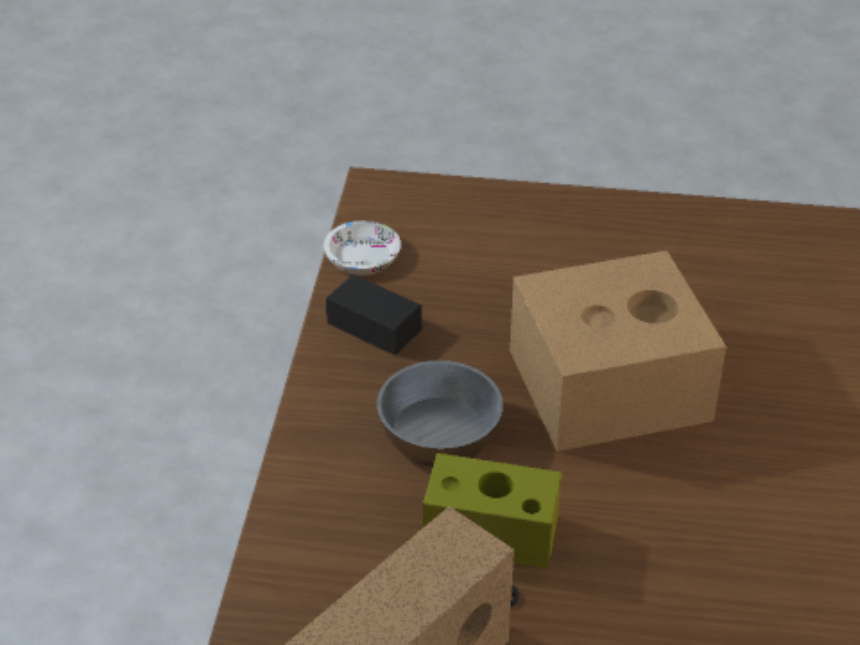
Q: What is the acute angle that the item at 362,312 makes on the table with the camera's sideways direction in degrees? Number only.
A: 35
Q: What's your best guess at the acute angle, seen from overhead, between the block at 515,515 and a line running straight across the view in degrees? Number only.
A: 11
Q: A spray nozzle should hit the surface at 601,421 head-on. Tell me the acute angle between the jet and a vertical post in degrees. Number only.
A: 90
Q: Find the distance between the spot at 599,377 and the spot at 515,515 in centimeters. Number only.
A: 12.2
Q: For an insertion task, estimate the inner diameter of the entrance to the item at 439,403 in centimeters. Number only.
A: 8.1
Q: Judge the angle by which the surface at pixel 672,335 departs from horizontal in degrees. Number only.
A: 0
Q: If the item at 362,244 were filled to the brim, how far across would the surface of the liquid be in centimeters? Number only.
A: 5.2
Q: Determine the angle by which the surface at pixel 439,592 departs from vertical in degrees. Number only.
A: 90
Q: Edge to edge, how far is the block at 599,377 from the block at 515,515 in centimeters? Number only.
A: 5.9
